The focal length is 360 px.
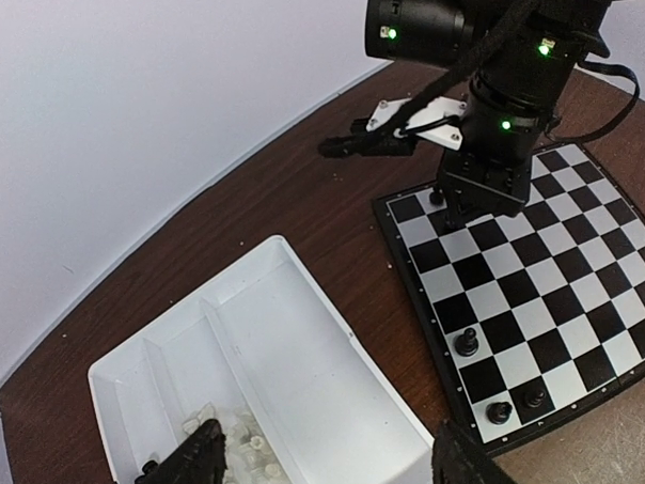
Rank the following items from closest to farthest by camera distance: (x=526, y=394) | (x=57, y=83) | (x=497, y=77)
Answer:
(x=497, y=77) < (x=526, y=394) < (x=57, y=83)

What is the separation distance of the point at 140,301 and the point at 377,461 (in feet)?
1.12

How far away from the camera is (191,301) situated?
0.35 meters

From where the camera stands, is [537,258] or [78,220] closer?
[537,258]

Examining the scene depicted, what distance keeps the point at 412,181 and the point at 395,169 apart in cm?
3.0

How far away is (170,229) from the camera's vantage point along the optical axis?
1.578ft

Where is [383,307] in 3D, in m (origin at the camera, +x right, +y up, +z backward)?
(0.057, -0.061, -0.329)

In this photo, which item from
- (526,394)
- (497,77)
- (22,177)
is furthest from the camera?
(22,177)

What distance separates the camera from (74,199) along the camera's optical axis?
1.347ft

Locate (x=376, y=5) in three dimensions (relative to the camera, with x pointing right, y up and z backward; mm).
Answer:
(28, 126, -162)

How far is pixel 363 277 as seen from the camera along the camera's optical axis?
35.4cm

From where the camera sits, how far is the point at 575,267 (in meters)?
0.28

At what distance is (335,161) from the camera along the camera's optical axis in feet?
1.53

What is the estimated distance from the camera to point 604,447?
196mm

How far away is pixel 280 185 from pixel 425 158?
0.19m

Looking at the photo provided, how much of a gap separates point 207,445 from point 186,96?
0.47 meters

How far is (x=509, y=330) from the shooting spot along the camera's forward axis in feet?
0.87

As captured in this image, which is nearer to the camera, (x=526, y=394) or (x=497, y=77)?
(x=497, y=77)

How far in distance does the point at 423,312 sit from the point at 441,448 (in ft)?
0.74

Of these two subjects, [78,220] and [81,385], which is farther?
[78,220]

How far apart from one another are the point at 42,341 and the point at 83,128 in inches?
13.04

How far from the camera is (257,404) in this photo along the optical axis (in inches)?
11.43

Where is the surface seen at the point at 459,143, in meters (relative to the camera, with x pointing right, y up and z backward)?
(0.095, 0.069, -0.231)
